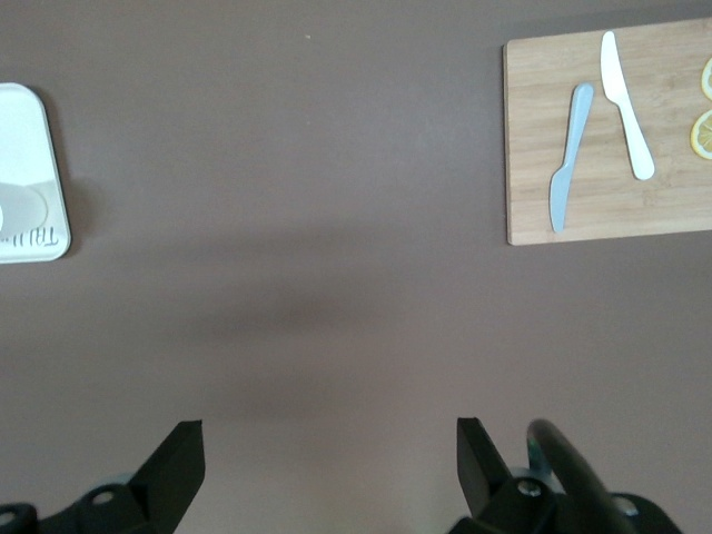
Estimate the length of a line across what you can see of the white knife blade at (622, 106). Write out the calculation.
True span ≈ 16.9 cm
Edges: (602, 40), (645, 179)
Span in the image = √((645 - 602)² + (179 - 40)²) = 145 px
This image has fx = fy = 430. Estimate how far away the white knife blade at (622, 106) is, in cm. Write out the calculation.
Depth = focal length · true span / span in the image = 430 · 16.9 / 145 = 50.1 cm
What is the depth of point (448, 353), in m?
0.579
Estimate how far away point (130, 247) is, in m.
0.568
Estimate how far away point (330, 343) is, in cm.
58.3
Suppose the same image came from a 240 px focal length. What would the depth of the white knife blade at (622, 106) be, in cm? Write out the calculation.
Depth = focal length · true span / span in the image = 240 · 16.9 / 145 = 28.0 cm
